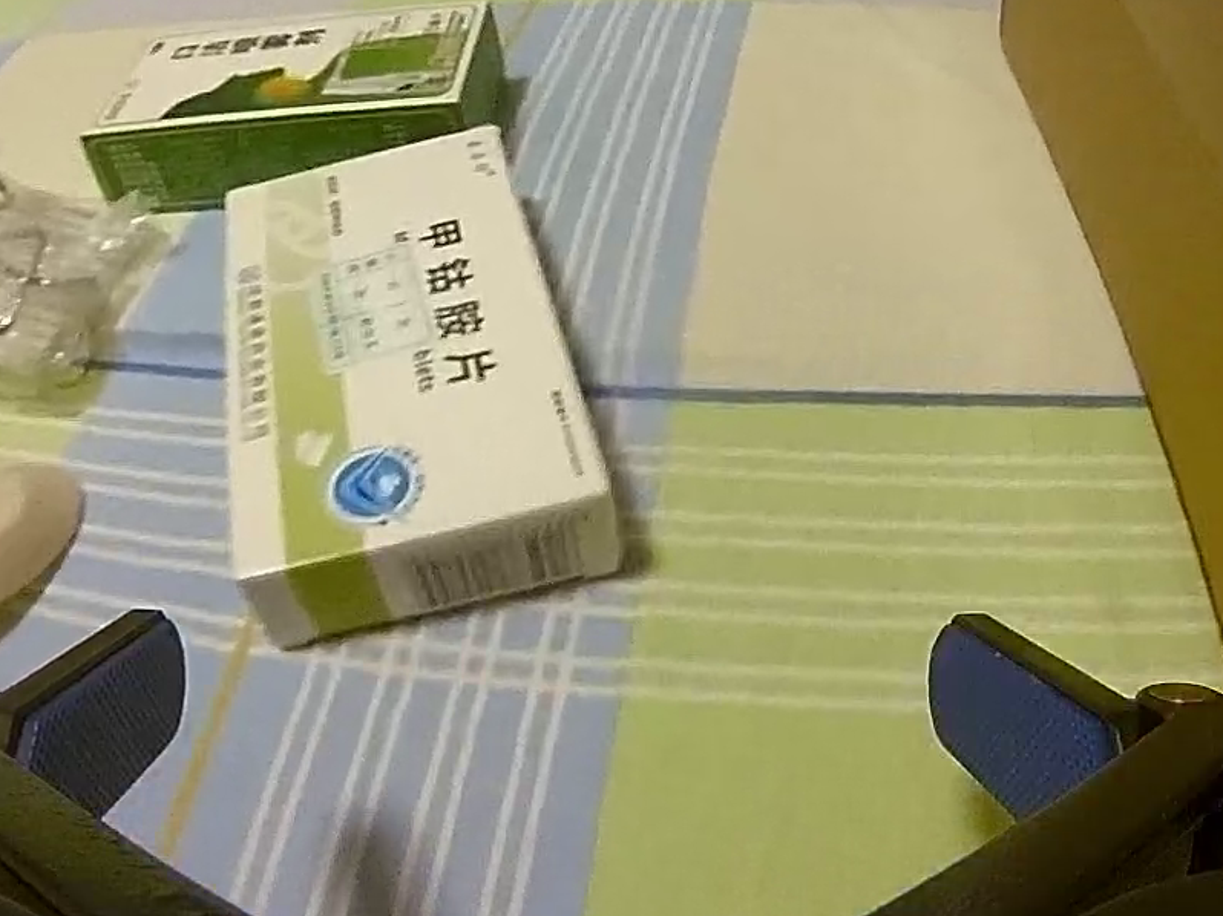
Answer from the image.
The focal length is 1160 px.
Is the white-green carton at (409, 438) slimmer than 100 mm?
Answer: yes
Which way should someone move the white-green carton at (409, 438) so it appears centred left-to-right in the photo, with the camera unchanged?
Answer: right
